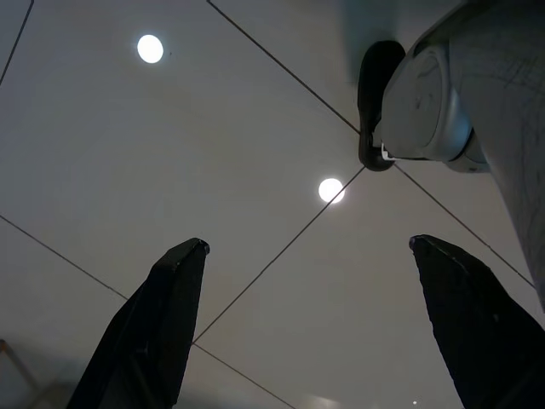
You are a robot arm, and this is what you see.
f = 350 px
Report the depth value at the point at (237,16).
523 millimeters
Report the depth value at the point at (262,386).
821 millimeters
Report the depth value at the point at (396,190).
602 millimeters
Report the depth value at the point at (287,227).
651 millimeters
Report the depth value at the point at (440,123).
193 millimeters
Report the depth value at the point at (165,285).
79 millimeters
